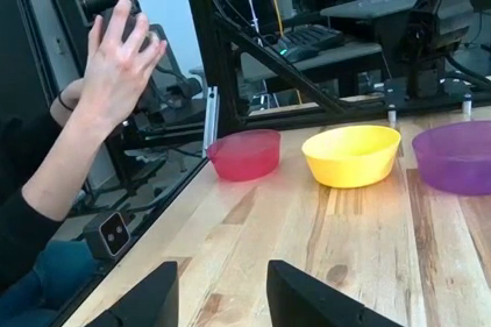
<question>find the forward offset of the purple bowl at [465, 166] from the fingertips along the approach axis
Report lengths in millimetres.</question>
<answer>283</answer>
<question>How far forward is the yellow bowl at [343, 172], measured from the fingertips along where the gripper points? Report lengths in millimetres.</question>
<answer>356</answer>
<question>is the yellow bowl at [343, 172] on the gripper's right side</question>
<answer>Yes.</answer>
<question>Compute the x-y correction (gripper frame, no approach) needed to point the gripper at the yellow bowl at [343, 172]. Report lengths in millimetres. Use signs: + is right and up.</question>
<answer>[175, -62]</answer>
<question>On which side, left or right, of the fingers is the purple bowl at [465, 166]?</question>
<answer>right</answer>
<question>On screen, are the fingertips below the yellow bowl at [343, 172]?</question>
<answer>Yes.</answer>
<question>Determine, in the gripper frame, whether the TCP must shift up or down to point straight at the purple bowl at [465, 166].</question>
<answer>down</answer>
